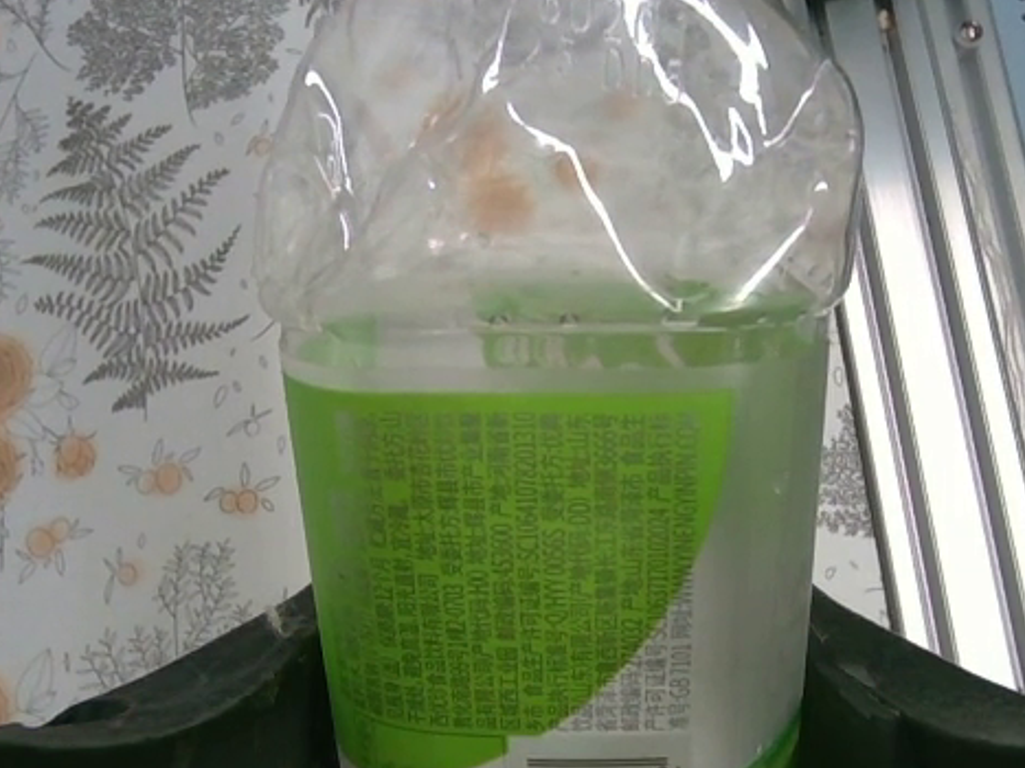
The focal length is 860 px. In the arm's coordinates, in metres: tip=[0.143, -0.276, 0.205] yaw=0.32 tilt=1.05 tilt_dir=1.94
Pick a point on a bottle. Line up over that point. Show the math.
Bottle: pixel (558, 461)
Where the gripper would land: (567, 551)
Gap right in the picture ≈ 0.007 m
Gap up in the picture ≈ 0.002 m
Picture right, in the arm's axes = (cos(yaw), sin(yaw)) = (cos(0.32), sin(0.32)) = (0.949, 0.315)
Picture up, in the arm's axes = (-sin(yaw), cos(yaw)) = (-0.315, 0.949)
Move = gap right × picture right + gap up × picture up = 0.007 × (0.949, 0.315) + 0.002 × (-0.315, 0.949) = (0.006, 0.004) m
Goal = tip + move = (0.143, -0.276) + (0.006, 0.004) = (0.149, -0.272) m
Distance to move = √(0.006² + 0.004²) = 0.007 m
Lined up already (within 0.02 m)? 0.007 < 0.02, so yes
